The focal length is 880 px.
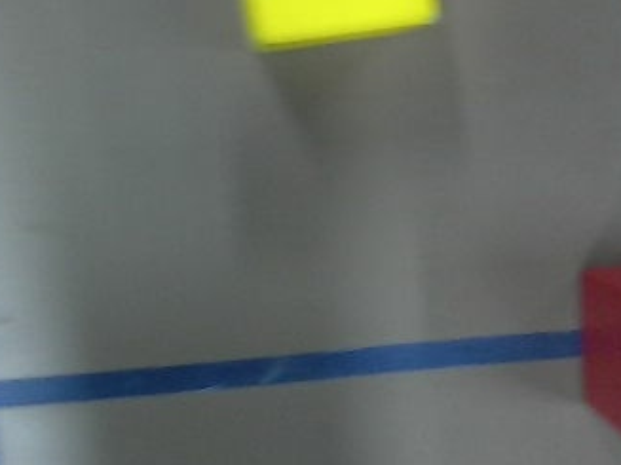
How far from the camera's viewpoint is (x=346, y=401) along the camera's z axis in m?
0.359

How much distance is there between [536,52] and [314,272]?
12.2cm

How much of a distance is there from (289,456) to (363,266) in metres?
0.083

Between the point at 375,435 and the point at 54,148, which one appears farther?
the point at 375,435

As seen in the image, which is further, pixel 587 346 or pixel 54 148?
pixel 587 346

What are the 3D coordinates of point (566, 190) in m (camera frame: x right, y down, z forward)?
(0.101, -0.017, 0.355)

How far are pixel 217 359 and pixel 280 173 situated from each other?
78 mm

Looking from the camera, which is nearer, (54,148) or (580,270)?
(54,148)

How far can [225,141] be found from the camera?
13.28 inches

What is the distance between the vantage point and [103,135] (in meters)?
0.332

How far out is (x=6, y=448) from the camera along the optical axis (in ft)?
1.148

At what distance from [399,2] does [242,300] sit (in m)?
0.132

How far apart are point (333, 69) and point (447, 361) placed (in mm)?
126

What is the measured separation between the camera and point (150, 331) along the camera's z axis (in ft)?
1.138

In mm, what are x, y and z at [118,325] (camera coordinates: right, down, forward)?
(-76, 37, 345)

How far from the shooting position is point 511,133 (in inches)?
13.70

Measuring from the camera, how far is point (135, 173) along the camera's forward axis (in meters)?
0.336

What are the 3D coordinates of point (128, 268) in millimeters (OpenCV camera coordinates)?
(-71, 14, 342)

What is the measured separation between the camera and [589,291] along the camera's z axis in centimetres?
35.7

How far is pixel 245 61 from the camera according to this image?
333mm

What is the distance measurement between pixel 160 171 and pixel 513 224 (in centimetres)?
14.1
